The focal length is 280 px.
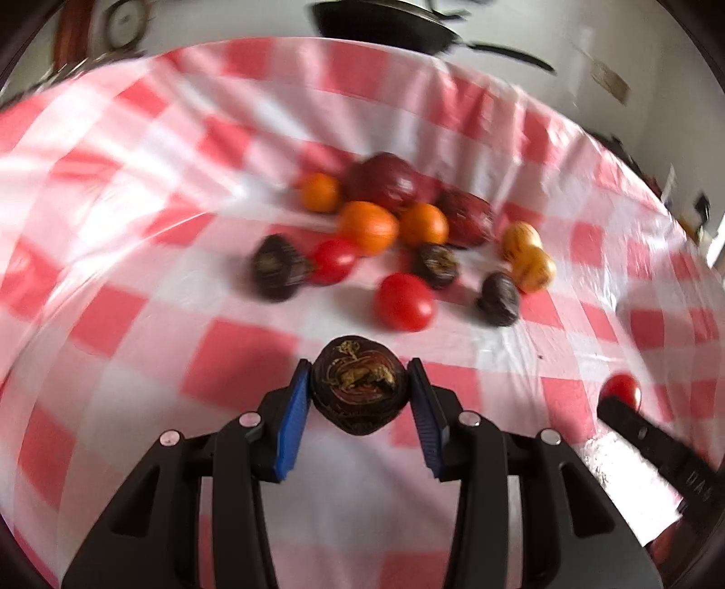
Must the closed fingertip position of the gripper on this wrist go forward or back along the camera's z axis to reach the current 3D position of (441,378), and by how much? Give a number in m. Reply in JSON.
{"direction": "forward", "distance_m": 0.026}

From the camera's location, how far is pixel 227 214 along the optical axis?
0.231 metres

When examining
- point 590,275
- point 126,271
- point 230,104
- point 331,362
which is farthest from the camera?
point 590,275

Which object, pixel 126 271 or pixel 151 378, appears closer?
pixel 151 378

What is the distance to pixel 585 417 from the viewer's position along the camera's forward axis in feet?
0.484

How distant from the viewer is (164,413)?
0.107 metres

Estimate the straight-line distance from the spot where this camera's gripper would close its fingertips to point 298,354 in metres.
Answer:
0.041

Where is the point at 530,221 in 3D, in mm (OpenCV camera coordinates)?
(192, -88, 268)

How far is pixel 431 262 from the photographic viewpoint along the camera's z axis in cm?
20.0

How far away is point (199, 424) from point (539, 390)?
21.2cm

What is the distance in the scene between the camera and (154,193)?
0.178 m

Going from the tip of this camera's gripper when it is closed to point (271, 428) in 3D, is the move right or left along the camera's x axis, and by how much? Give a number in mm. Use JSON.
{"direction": "left", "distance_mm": 28}

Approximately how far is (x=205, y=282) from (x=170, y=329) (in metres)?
0.044

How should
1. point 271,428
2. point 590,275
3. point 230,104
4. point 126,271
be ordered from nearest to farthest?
point 271,428
point 126,271
point 230,104
point 590,275

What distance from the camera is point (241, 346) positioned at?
0.479ft

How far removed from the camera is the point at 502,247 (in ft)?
0.859

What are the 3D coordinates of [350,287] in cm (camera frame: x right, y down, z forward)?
(-0.8, -0.8, 19.5)

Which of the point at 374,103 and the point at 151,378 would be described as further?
the point at 374,103

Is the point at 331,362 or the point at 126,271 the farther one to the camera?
the point at 126,271

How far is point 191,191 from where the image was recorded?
0.210 meters

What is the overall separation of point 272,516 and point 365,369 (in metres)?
0.080

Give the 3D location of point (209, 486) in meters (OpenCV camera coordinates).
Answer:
(-0.068, 0.083, 0.088)

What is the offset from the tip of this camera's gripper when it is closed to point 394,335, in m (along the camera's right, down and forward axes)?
(0.020, -0.012, 0.042)

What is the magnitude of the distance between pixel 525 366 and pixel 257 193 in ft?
0.928

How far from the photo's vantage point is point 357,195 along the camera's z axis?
0.226 metres

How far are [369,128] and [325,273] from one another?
15.9cm

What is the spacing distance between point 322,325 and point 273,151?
0.193 meters
